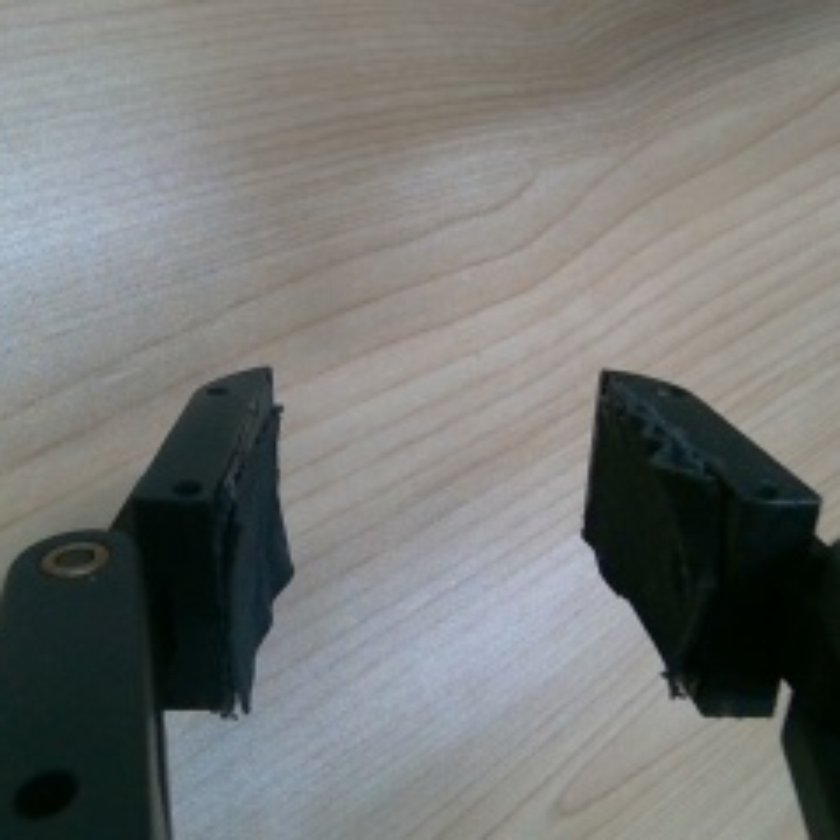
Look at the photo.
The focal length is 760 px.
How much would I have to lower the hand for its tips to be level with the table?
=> 3.7 cm
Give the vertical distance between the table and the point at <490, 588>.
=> 0.0 cm
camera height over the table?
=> 13.3 cm
